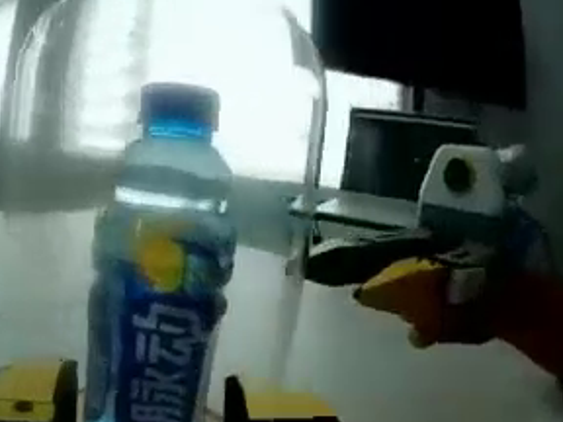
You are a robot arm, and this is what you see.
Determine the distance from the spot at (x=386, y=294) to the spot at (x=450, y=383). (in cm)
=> Roughly 28 centimeters
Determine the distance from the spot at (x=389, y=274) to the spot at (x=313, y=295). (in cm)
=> Roughly 50 centimeters
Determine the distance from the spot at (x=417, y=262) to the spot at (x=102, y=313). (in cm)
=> Roughly 17 centimeters
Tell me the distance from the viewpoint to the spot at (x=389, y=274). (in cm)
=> Roughly 22 centimeters
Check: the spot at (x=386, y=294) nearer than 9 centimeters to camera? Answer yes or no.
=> No
